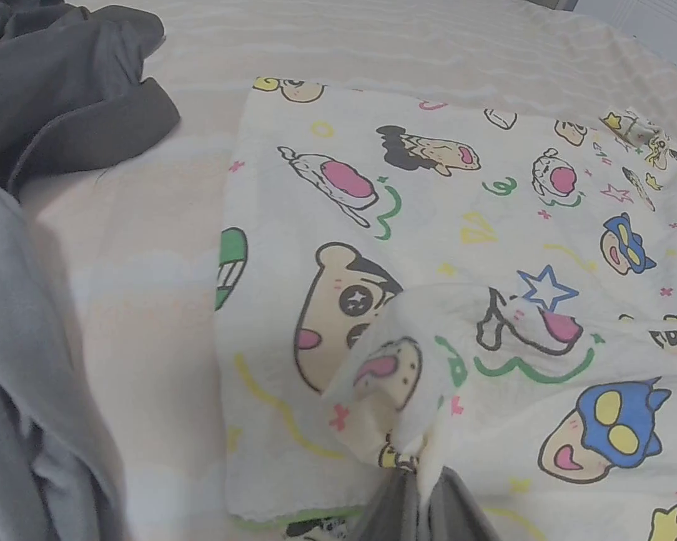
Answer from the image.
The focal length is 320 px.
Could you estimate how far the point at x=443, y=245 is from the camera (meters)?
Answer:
0.129 m
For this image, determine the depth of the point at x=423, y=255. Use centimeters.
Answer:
12.2 cm
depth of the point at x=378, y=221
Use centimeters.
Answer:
13.3 cm
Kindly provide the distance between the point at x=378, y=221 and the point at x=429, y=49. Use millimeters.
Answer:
291 mm
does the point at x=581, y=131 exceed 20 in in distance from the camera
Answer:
no
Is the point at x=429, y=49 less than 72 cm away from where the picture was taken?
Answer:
yes
